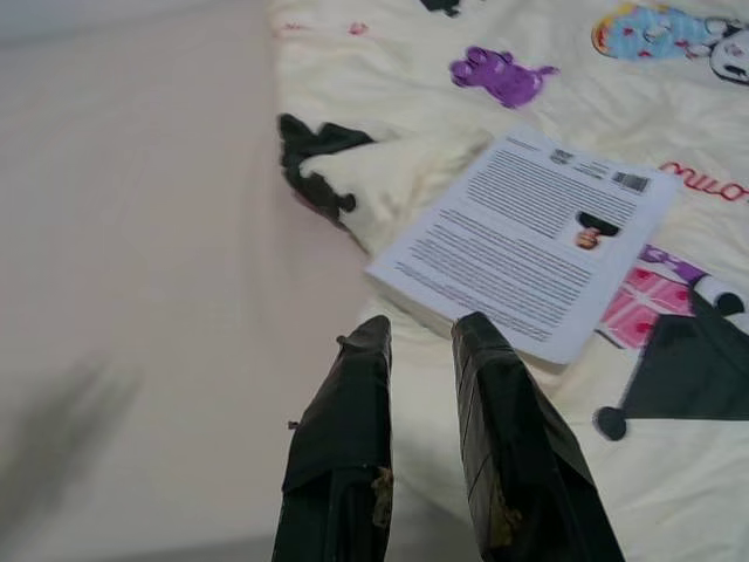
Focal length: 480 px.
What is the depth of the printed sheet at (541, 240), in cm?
34.0
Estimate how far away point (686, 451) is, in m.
0.250
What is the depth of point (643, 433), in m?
0.256
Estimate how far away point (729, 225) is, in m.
0.361
